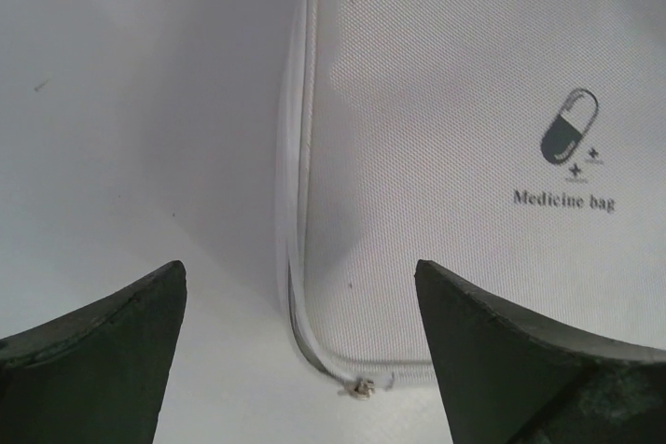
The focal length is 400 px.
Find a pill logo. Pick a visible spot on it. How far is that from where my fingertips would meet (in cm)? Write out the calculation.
Where the fingertips would meet: pixel (300, 270), depth ≈ 14.9 cm
Pill logo: pixel (575, 117), depth ≈ 19.0 cm
Forward = object depth - fingertip depth = 19.0 - 14.9 = 4.1 cm
Right of the fingertips ≈ 13.0 cm
Down from the fingertips ≈ -6.8 cm
Distance = √(forward² + right² + down²) = √(4.1² + 13.0² + (-6.8)²) = 15.2 cm
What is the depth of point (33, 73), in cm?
24.8
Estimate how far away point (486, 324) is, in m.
0.092
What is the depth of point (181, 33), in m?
0.260
